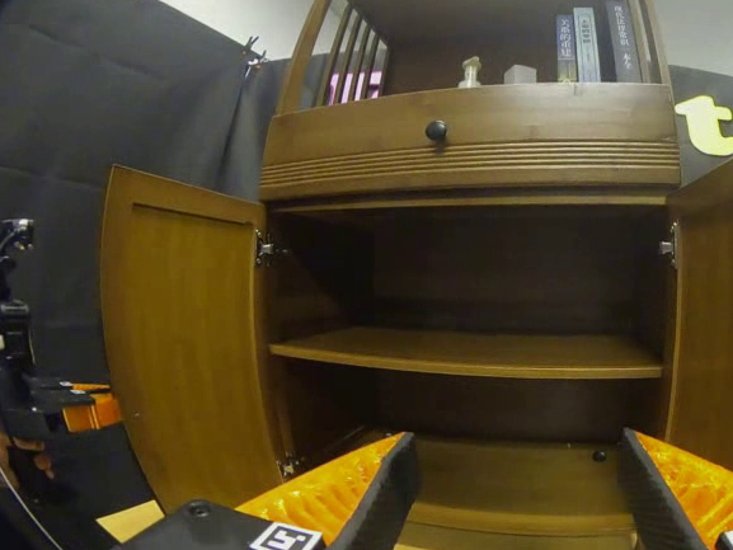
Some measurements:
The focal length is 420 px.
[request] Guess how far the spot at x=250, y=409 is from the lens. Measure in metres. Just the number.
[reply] 0.581
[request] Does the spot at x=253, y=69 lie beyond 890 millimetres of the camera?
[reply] yes
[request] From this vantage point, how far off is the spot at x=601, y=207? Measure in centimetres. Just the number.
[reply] 41.7
